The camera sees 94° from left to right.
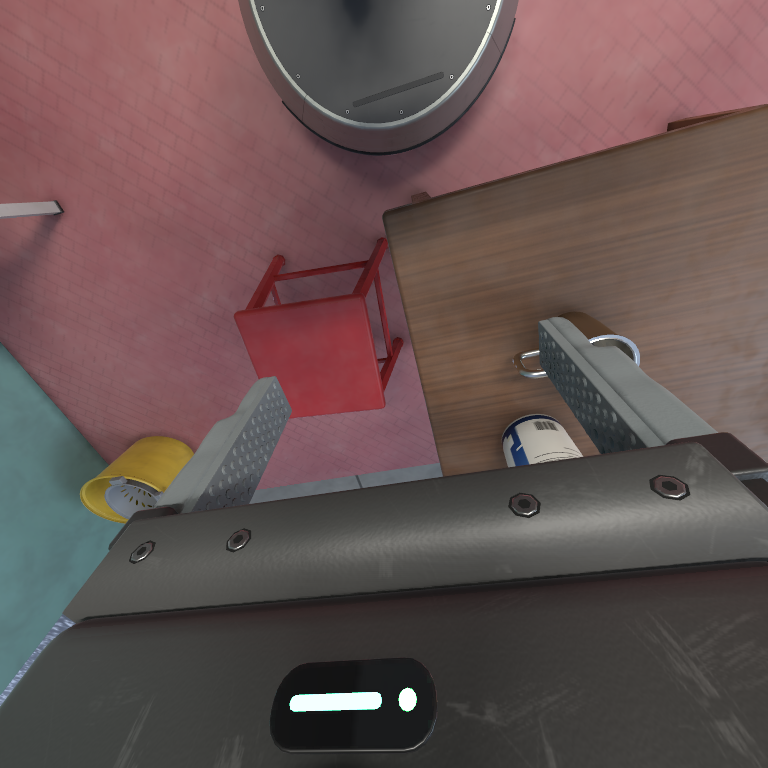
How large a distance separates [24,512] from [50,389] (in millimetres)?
484

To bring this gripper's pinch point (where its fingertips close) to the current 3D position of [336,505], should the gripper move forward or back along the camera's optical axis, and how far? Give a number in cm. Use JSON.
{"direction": "back", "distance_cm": 8.6}

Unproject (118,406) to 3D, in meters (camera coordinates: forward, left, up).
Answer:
(1.504, 1.128, -0.096)

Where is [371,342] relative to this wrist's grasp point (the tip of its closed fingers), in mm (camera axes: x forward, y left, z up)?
(648, 37, 88)

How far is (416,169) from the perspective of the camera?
1.001 meters

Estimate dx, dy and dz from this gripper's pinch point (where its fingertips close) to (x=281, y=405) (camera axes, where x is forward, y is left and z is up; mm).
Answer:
(4, 54, -16)

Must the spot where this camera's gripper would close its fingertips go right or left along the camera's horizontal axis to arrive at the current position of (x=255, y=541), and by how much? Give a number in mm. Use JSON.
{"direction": "left", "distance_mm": 32}

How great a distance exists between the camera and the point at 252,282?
119.5 centimetres

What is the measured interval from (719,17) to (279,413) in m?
1.357

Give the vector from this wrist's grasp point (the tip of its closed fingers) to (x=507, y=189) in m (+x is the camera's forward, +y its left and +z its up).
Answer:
(0.224, -0.123, 0.201)

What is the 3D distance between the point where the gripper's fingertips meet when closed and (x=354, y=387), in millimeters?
713

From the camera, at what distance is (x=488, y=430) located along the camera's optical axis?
1.788 feet

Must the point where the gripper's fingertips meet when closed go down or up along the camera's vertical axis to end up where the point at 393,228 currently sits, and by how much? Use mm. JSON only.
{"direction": "up", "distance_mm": 170}

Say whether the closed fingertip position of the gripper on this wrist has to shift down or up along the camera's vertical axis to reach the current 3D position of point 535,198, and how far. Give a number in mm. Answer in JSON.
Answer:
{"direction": "up", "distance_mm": 193}

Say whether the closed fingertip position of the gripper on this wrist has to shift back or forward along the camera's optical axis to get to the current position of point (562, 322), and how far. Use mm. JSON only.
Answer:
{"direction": "back", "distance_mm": 22}

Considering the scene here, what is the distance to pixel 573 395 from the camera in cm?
11.4

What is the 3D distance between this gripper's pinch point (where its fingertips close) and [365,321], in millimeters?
635

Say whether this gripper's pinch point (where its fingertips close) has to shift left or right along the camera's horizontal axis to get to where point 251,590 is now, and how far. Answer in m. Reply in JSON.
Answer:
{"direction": "left", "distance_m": 0.029}

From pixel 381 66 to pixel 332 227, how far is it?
447mm

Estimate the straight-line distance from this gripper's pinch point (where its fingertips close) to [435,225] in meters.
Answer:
0.304
